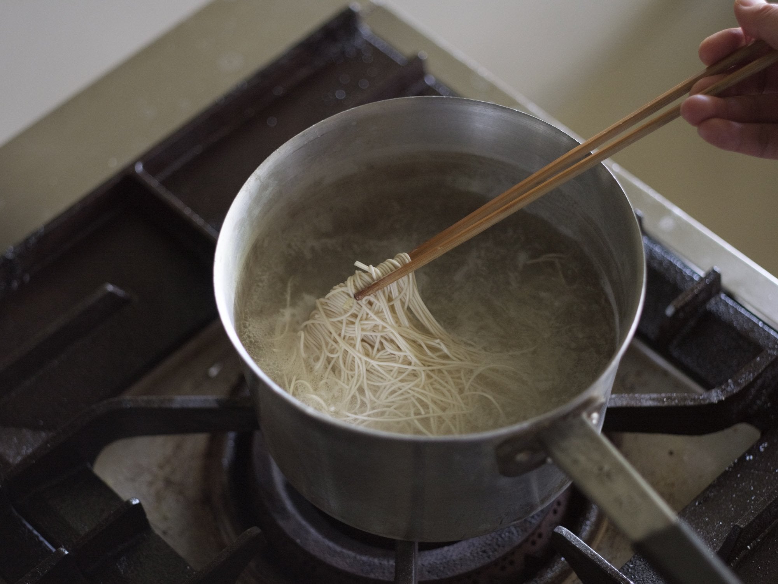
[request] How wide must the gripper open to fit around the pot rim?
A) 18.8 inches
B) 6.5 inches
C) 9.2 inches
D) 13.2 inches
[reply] B
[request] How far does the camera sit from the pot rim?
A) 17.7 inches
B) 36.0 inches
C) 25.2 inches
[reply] A
